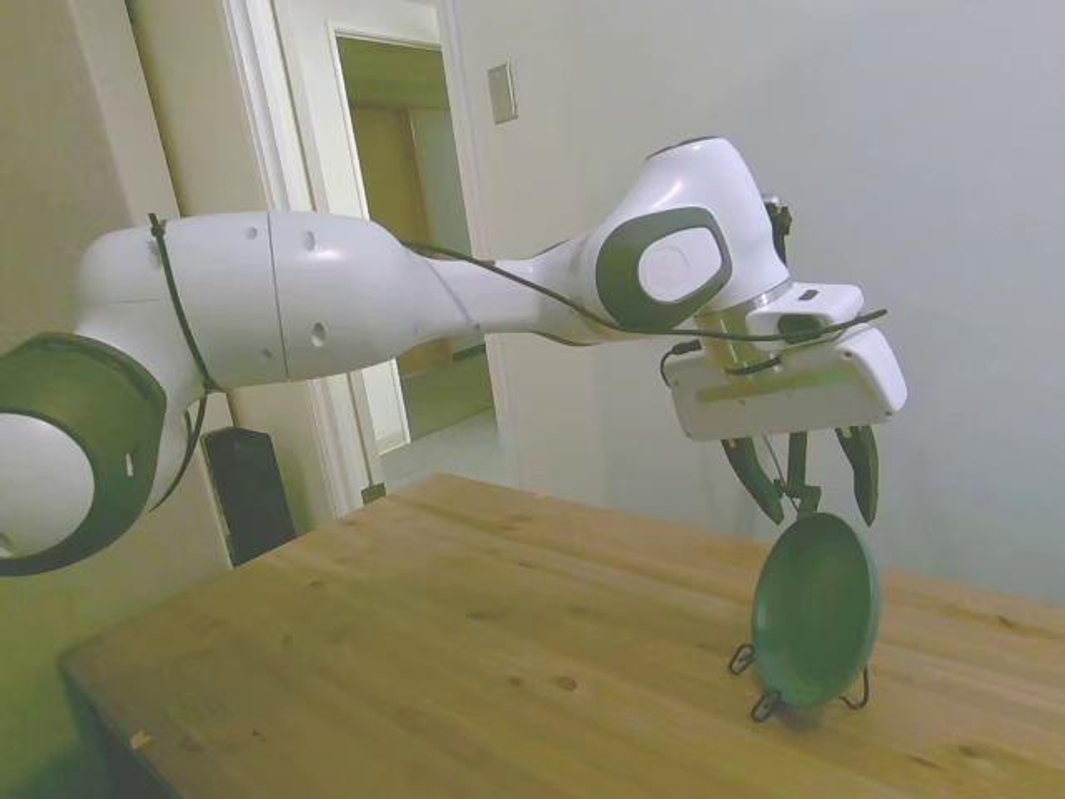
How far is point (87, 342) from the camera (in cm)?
33.5
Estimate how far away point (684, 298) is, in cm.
46.6
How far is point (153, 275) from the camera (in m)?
0.360
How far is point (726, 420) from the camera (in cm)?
59.2
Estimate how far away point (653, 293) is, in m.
0.462
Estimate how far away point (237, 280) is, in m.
0.370
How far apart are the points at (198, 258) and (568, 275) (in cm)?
25.8
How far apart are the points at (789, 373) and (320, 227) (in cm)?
37.4
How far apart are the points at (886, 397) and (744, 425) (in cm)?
12.5
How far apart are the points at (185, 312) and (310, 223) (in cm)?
8.7
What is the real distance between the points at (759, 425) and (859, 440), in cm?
8.0
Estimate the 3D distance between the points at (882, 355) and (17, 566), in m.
0.545
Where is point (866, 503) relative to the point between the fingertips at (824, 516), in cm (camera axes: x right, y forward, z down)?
1.4, -4.7, -1.9
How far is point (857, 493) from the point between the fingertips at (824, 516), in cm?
5.4
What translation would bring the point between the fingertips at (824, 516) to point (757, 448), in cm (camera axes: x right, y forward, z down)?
-5.4, 1.9, -6.0
